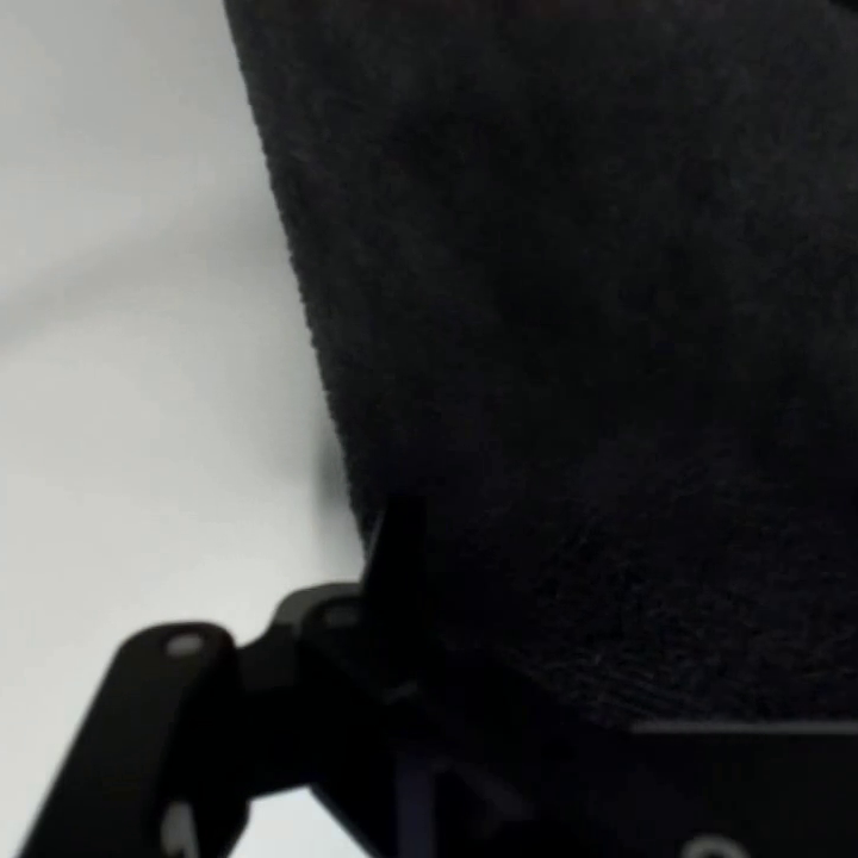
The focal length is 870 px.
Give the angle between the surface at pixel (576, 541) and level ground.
roughly 29 deg

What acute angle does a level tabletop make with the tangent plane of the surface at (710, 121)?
roughly 3 deg

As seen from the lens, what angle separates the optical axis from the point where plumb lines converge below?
roughly 11 deg

